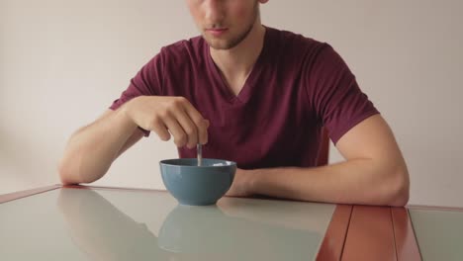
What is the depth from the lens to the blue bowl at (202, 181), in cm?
78.3
